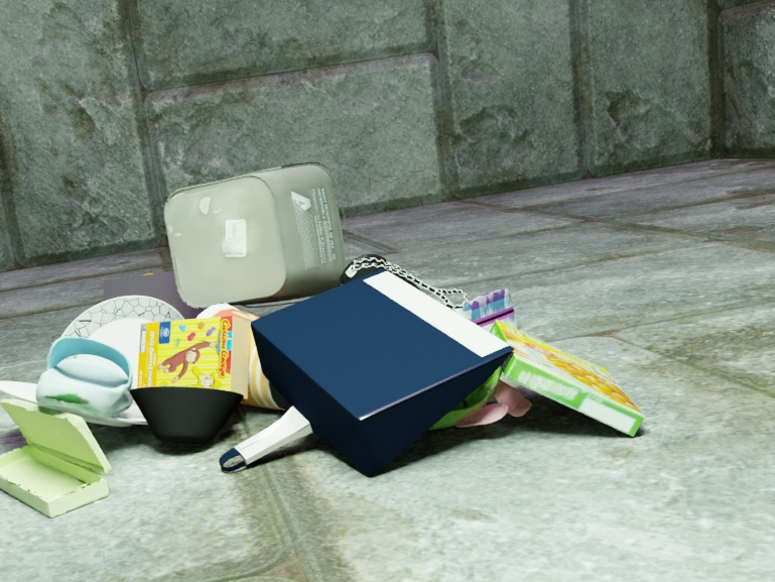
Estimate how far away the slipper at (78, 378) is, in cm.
100.8
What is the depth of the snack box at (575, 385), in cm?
92.6
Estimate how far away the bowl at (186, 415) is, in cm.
99.8
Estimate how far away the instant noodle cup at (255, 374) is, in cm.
111.3
